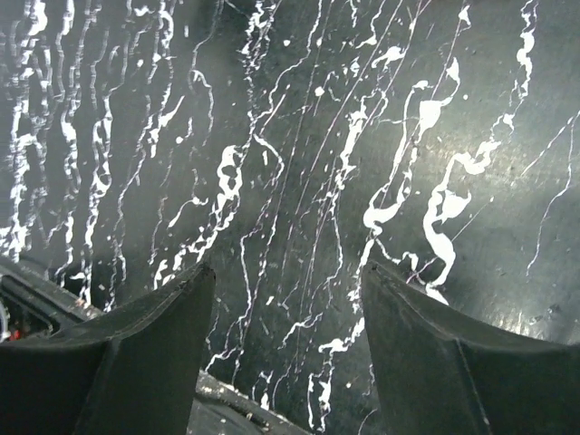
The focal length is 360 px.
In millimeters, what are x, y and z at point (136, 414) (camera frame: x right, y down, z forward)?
(-33, 41, 75)

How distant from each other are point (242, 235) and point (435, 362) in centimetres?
23.2

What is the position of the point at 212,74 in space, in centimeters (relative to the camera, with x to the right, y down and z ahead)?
(-6.6, -12.4, 30.1)

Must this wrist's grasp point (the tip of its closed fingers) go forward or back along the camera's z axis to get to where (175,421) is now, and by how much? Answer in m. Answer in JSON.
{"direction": "back", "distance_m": 0.048}

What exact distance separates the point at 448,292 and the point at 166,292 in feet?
0.617

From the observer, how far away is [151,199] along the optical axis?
0.336m

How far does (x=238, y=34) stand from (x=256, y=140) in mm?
89

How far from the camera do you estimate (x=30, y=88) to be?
41.0 centimetres

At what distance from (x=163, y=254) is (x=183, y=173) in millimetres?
78

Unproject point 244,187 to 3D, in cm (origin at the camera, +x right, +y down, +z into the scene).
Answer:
(-3.8, -2.8, 29.2)

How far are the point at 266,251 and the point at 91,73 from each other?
27.1 cm

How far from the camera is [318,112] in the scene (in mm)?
262

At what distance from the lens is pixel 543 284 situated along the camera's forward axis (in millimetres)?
208

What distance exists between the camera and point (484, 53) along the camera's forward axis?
0.215 metres

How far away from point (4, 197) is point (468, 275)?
52.3cm

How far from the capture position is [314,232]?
268 millimetres

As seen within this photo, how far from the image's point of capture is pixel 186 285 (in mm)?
113

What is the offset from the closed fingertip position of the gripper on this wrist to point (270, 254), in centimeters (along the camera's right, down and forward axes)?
(-1.4, 0.7, 13.5)

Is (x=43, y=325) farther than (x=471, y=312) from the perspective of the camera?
Yes

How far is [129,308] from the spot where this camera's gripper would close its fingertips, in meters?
0.069

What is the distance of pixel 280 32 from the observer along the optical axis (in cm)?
27.3

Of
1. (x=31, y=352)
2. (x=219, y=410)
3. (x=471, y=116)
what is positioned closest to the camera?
(x=31, y=352)

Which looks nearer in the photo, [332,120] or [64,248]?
[332,120]

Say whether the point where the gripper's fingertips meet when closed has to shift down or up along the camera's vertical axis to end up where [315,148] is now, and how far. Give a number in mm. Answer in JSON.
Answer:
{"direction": "up", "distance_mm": 74}

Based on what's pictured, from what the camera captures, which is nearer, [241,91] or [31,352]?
[31,352]

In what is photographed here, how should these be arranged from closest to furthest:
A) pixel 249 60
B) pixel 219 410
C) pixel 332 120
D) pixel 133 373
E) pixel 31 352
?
pixel 31 352, pixel 133 373, pixel 332 120, pixel 249 60, pixel 219 410

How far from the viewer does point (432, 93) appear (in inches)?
9.01
